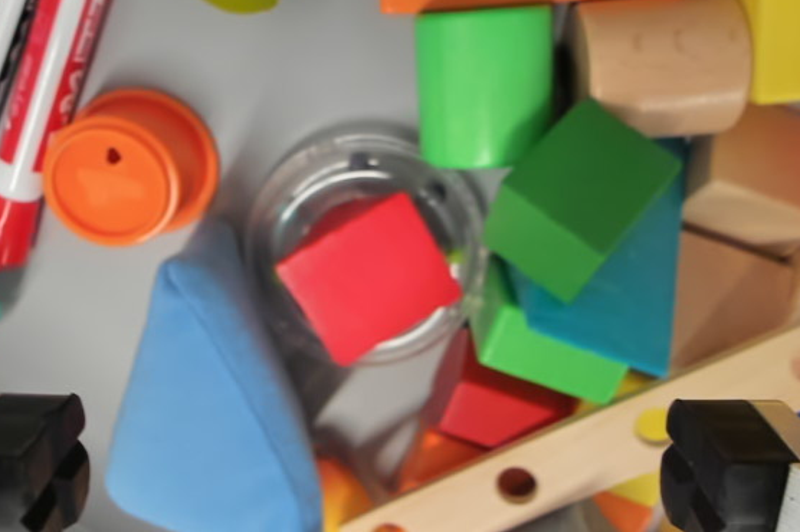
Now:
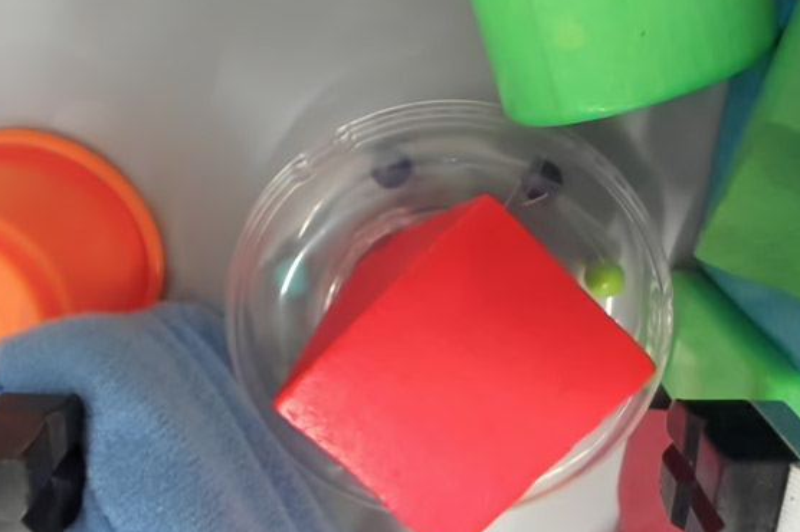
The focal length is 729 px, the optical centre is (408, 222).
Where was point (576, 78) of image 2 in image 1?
[454, 148]
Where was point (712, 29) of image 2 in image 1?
[516, 143]
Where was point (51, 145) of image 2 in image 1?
[179, 107]
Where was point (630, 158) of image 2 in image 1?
[483, 195]
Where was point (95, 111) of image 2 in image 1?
[206, 94]
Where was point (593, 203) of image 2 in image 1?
[458, 212]
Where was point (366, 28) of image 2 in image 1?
[364, 91]
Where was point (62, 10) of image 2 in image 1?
[206, 38]
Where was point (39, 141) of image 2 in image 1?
[174, 103]
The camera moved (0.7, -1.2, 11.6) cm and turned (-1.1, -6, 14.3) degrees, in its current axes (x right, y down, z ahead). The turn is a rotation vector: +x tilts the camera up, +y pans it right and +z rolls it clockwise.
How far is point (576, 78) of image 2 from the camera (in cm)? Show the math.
Match in image 1: (454, 148)
Lens distortion: small
Without the rotation = (454, 148) rotated by (1.1, 6, -14.3) degrees = (509, 114)
Shift in x = 509 - 576 = -67 px
Pixels from centre = 509 - 408 = 101 px
Depth = (focal length · move right - pixels from centre · move ahead) / shift = (729 · 0.7 - 101 · 11.6) / (-67) = (510.3 - 1171.6) / (-67) = -661.3 / (-67) = 9.9 cm
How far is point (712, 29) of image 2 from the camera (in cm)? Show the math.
Match in image 1: (516, 143)
Lens distortion: small
Without the rotation = (516, 143) rotated by (1.1, 6, -14.3) degrees = (570, 93)
Shift in x = 570 - 712 = -142 px
Pixels from centre = 570 - 408 = 162 px
Depth = (focal length · move right - pixels from centre · move ahead) / shift = (729 · 0.7 - 162 · 11.6) / (-142) = (510.3 - 1879.2) / (-142) = -1368.9 / (-142) = 9.6 cm
